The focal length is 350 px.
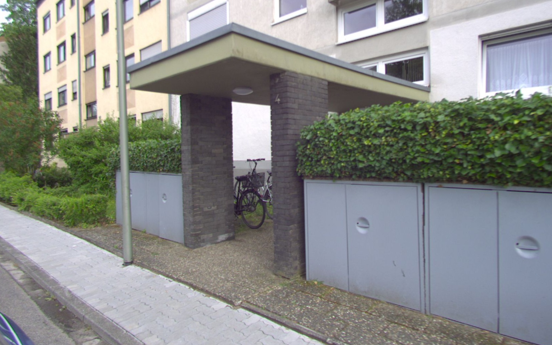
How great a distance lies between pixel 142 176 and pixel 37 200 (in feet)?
9.68

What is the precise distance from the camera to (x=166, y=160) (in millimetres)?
5698

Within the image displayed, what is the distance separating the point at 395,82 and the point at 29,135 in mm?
13658

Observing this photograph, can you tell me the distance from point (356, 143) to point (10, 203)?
1214cm

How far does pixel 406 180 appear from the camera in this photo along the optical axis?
9.87 ft

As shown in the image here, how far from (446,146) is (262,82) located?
2.45 meters

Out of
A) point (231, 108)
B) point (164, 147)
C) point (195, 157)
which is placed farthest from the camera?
point (164, 147)

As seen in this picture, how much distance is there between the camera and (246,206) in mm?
6509

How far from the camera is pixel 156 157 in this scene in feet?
19.4

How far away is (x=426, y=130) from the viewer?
2.85m

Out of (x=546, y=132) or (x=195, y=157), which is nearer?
(x=546, y=132)

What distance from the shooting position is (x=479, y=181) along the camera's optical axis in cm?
262

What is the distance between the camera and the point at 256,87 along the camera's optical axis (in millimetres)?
4699

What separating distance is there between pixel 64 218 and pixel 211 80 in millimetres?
5625

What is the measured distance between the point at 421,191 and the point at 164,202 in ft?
14.2

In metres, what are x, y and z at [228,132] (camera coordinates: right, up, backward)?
(-0.75, 0.62, -5.58)

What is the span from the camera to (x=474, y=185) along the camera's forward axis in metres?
2.61

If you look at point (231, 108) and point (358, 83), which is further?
point (231, 108)

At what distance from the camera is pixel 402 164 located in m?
2.95

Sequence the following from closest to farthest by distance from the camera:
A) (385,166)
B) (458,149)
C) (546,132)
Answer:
(546,132), (458,149), (385,166)

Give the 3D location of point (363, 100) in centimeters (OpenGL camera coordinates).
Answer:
(156, 124, -610)

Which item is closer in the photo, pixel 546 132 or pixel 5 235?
pixel 546 132

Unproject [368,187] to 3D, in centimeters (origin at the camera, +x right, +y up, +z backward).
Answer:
(96, -15, -359)
